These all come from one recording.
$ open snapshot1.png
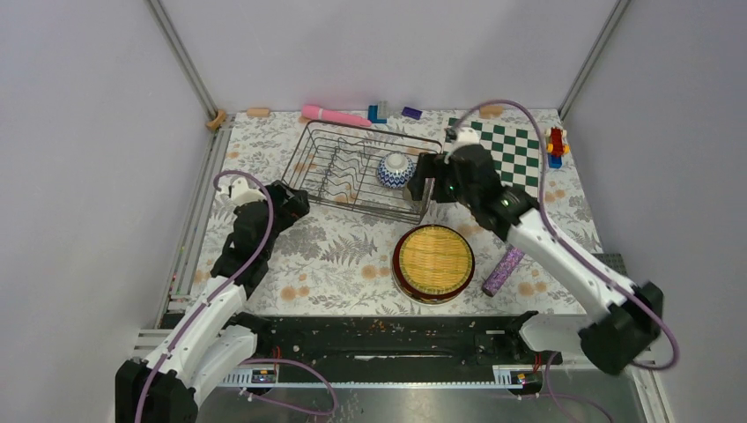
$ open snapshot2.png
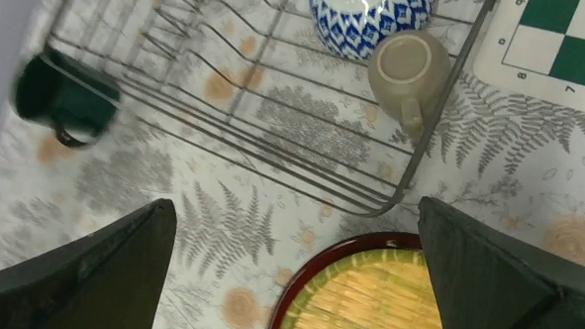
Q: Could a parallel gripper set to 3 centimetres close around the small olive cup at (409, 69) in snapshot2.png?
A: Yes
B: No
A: B
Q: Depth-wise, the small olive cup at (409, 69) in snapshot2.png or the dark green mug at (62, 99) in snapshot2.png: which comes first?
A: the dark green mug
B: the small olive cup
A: B
